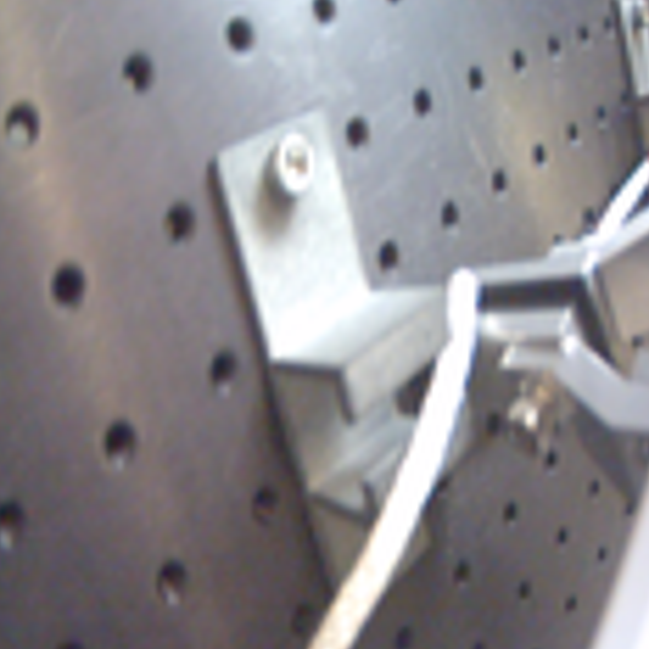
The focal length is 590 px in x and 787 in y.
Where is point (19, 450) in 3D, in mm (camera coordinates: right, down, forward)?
(-54, 17, 94)

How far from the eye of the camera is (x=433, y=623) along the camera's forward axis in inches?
6.05

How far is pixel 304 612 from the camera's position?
0.438 ft

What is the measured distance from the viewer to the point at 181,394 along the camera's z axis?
0.113 m

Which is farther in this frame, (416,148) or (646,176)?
(646,176)

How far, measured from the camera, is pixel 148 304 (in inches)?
4.28

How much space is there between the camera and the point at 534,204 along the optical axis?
17.9 centimetres

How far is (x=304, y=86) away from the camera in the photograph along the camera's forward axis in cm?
12.9

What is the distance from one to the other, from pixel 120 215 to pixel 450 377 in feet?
0.220

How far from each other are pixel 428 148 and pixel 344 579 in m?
0.085

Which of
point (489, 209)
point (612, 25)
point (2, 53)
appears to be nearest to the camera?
point (2, 53)

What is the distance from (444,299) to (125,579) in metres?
0.075

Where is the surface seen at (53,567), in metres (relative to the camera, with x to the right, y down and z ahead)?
(-0.050, 0.034, 0.097)

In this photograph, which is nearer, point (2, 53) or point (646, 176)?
point (2, 53)

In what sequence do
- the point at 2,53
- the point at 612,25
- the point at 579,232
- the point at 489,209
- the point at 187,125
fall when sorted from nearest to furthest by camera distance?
1. the point at 2,53
2. the point at 187,125
3. the point at 489,209
4. the point at 579,232
5. the point at 612,25

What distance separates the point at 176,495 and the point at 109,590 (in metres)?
0.020

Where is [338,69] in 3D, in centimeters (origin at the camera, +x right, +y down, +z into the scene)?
(0.3, -4.5, 13.4)

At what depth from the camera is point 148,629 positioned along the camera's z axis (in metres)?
0.108

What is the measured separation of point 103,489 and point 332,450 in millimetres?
50

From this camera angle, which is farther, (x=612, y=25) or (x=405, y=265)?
(x=612, y=25)

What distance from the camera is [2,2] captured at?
0.298ft

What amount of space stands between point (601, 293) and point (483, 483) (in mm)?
71

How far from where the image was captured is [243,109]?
0.394 ft
